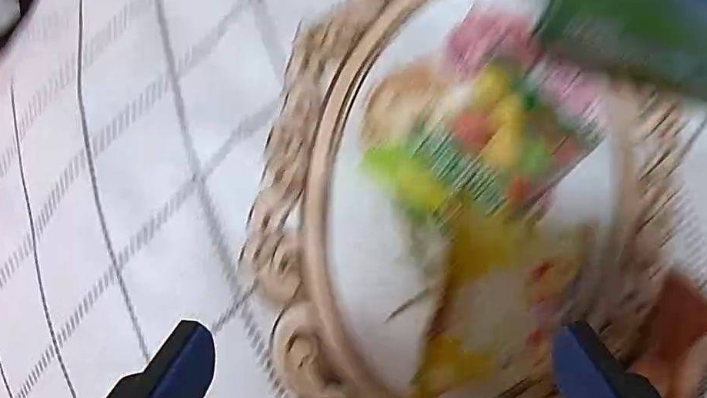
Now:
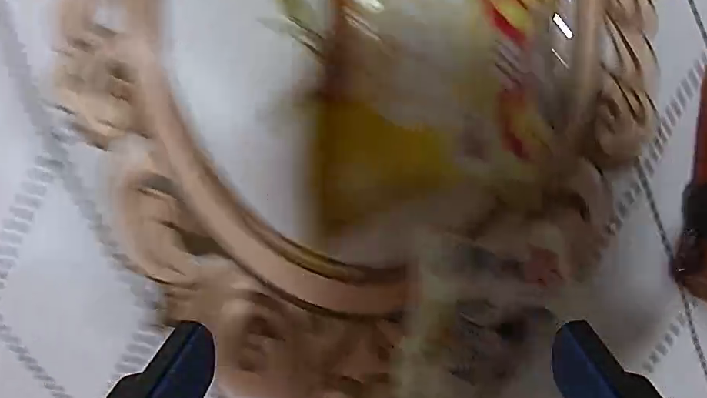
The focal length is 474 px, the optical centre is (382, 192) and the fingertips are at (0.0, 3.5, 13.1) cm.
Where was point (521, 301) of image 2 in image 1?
out of view
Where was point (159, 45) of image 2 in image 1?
[321, 242]
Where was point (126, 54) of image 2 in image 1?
[296, 241]
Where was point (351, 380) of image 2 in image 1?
out of view
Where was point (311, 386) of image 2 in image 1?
out of view
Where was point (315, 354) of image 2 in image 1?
out of view
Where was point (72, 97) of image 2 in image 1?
[254, 263]
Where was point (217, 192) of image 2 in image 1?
[348, 348]
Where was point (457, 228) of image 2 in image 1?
[496, 397]
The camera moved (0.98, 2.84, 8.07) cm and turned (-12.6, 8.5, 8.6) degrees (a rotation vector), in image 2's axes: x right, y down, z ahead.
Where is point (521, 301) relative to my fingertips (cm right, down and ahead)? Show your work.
Same point in image 1: out of view, so can't triangulate
Depth by eye: about 14.4 cm
Right of the camera: about 4.4 cm
Down from the camera: about 3.5 cm
From the fingertips = (right, down, depth) - fingertips = (4.4, 3.5, 14.4) - (0.0, 3.5, 13.1) = (4.4, 0.0, 1.3) cm
Is that point where the fingertips would close? maybe
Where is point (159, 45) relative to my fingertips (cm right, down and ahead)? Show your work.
Same point in image 1: (321, 242)
Lens distortion: too large to triangulate
Depth by eye: about 12.5 cm
Right of the camera: about -6.6 cm
Down from the camera: about -4.4 cm
From the fingertips = (right, down, depth) - fingertips = (-6.6, -4.4, 12.5) - (0.0, 3.5, 13.1) = (-6.6, -7.9, -0.6) cm
Is that point where the fingertips would close? no
